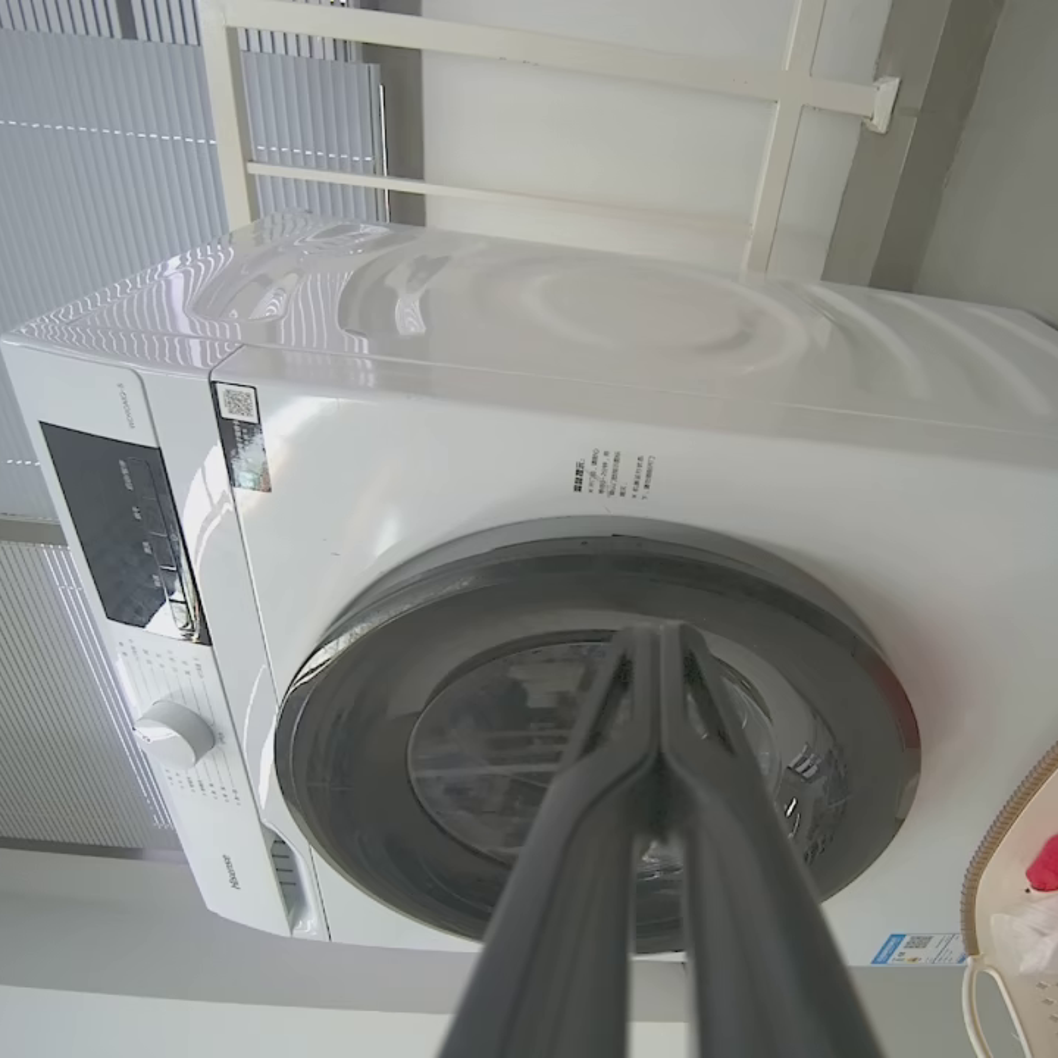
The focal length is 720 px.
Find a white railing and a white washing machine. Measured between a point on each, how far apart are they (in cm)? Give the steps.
White railing: at (783, 85), depth ≈ 113.3 cm
White washing machine: at (431, 450), depth ≈ 43.3 cm
Difference in the image plane ≈ 80.2 cm
Depth difference = 113.3 - 43.3 = 70.0 cm
Distance = √(difference in the image plane² + depth difference²) = √(80.2² + 70.0²) = 106.5 cm
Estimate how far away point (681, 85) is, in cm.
116.1
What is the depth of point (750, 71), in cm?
112.6
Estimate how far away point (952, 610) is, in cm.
49.0
